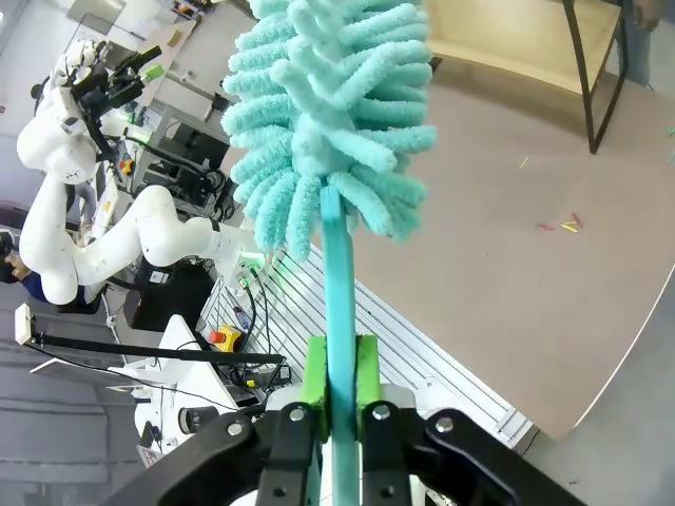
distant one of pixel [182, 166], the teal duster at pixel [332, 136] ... pixel [182, 166]
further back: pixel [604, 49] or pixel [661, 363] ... pixel [661, 363]
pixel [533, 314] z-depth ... 54.8 cm
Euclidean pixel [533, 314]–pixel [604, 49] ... 42.2 cm
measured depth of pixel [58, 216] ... 74.0 cm
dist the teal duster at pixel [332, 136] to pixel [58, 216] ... 92.2 cm
